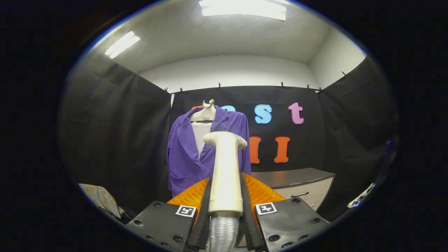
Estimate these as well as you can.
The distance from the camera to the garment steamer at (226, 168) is 11.8cm.
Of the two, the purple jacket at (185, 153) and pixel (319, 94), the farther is pixel (319, 94).
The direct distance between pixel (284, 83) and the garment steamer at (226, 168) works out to 160.4cm.
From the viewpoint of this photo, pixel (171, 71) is 208.9cm away.
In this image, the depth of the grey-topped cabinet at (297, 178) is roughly 53.5cm.
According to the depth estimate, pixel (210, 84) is 146.9cm from the camera.
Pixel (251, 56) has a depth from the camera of 196.4cm.
